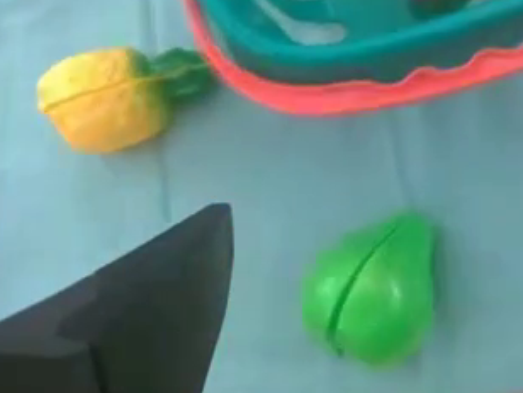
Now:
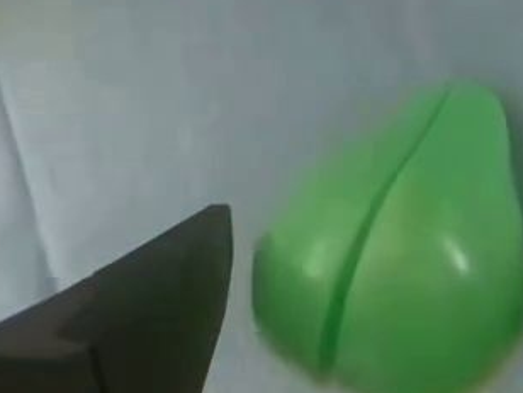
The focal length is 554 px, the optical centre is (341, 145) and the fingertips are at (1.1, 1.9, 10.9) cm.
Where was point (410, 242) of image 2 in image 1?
[377, 282]
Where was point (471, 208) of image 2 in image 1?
[406, 269]
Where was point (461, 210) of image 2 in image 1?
[402, 274]
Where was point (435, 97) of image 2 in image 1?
[398, 222]
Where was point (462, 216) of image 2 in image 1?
[402, 277]
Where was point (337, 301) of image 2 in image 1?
[340, 304]
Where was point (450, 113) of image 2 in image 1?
[403, 229]
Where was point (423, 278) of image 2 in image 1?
[382, 296]
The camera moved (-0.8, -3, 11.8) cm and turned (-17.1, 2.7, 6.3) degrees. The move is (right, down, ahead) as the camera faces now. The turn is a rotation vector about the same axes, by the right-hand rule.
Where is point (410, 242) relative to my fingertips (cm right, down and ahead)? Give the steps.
Same point in image 1: (377, 282)
Lens distortion: small
Without the rotation = (377, 282) rotated by (17.1, -2.7, -6.3) degrees = (355, 111)
Shift in y = 111 - 242 = -131 px
Pixels from centre = 111 - 145 = -34 px
Depth = (focal length * move down - pixels from centre * move ahead) / shift = (554 * (-3) - (-34) * 11.8) / (-131) = (-1662 - (-401.2)) / (-131) = -1260.8 / (-131) = 9.6 cm
Right of the camera = (x - centre x) * depth / focal length = (410 - 341) * 9.6 / 554 = 1.2 cm
Down from the camera = (y - centre y) * depth / focal length = (242 - 145) * 9.6 / 554 = 1.7 cm
From the fingertips = (right, down, depth) - fingertips = (1.2, 1.7, 9.6) - (1.1, 1.9, 10.9) = (0.1, -0.2, -1.3) cm
Between the fingers? yes
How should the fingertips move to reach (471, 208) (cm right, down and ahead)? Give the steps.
Same point in image 1: (406, 269)
Lens distortion: small
Without the rotation = (406, 269) rotated by (17.1, -2.7, -6.3) degrees = (382, 95)
Shift in y = 95 - 208 = -113 px
Pixels from centre = 95 - 145 = -50 px
Depth = (focal length * move down - pixels from centre * move ahead) / shift = (554 * (-3) - (-50) * 11.8) / (-113) = (-1662 - (-590)) / (-113) = -1072 / (-113) = 9.5 cm
Right of the camera = (x - centre x) * depth / focal length = (471 - 341) * 9.5 / 554 = 2.2 cm
Down from the camera = (y - centre y) * depth / focal length = (208 - 145) * 9.5 / 554 = 1.1 cm
From the fingertips = (right, down, depth) - fingertips = (2.2, 1.1, 9.5) - (1.1, 1.9, 10.9) = (1.1, -0.8, -1.4) cm
Between the fingers? maybe
